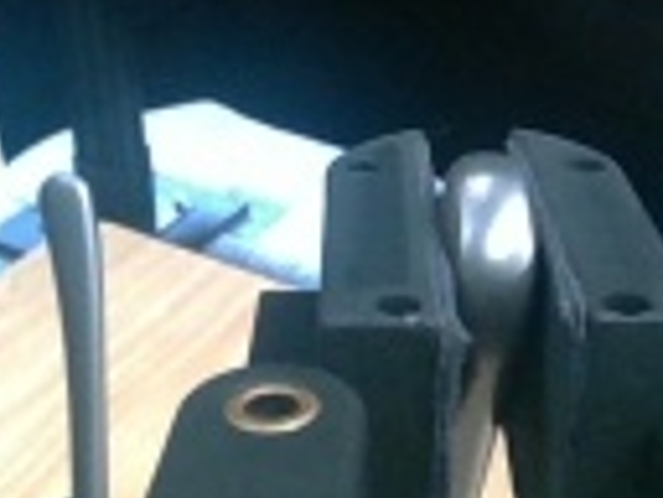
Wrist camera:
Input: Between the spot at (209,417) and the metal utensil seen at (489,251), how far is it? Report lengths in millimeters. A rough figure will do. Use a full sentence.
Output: The distance from the metal utensil seen at (489,251) to the spot at (209,417) is 31 millimetres.
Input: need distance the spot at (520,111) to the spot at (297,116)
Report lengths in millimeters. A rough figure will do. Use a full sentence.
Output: Between the spot at (520,111) and the spot at (297,116), the distance is 385 millimetres.
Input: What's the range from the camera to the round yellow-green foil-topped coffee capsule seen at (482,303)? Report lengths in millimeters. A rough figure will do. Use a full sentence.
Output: I don't see any round yellow-green foil-topped coffee capsule in this image.
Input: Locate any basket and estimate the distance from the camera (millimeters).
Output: The camera can't see the basket from here.
